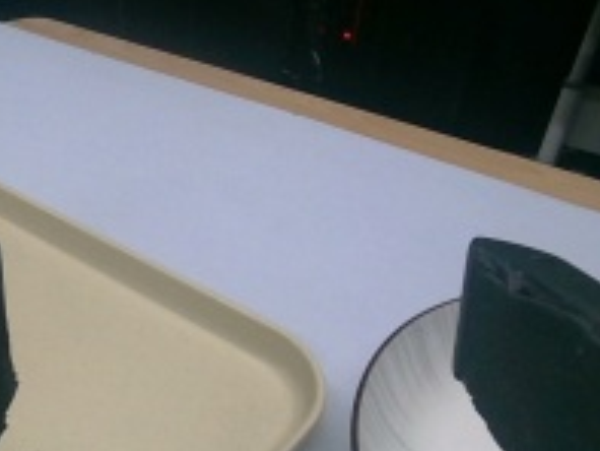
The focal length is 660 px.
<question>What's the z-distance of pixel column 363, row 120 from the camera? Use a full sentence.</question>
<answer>Pixel column 363, row 120 lies at roughly 53.1 centimetres from the camera.</answer>
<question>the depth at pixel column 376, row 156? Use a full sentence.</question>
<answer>The camera is separated from pixel column 376, row 156 by 42.6 centimetres.</answer>
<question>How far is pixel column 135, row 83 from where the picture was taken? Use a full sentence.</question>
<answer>The distance from the camera to pixel column 135, row 83 comes out to 49.2 centimetres.</answer>
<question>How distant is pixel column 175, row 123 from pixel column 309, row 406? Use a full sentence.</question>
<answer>The actual distance between pixel column 309, row 406 and pixel column 175, row 123 is close to 26.6 centimetres.</answer>
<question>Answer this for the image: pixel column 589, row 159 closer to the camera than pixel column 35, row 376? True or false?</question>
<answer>False</answer>
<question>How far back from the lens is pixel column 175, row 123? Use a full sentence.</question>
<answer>Seen from the camera, pixel column 175, row 123 lies at a depth of 43.4 centimetres.</answer>
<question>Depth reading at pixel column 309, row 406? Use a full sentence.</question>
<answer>Pixel column 309, row 406 has a depth from the camera of 21.7 centimetres.</answer>
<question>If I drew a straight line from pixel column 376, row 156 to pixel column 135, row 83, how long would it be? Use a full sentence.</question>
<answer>As the crow flies, pixel column 376, row 156 to pixel column 135, row 83 is 19.3 centimetres.</answer>
